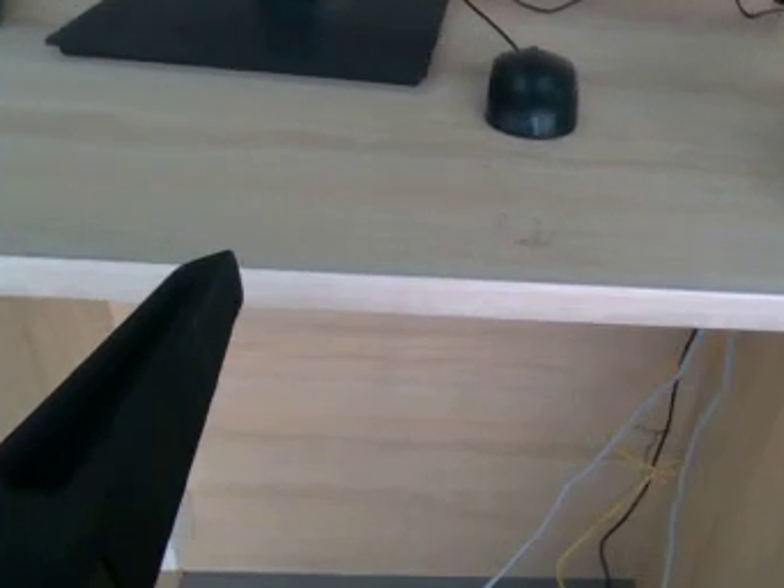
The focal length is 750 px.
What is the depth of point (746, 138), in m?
0.425
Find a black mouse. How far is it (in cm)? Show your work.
Position in the image: (532, 83)
Edges: (488, 89), (577, 98)
Apparent span = √((577 - 488)² + (98 - 89)²) = 89 px
Actual span ≈ 4.9 cm
Depth = focal length · actual span / apparent span = 750 · 4.9 / 89 = 41.3 cm
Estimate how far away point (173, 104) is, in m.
0.397
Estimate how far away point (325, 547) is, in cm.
113.3
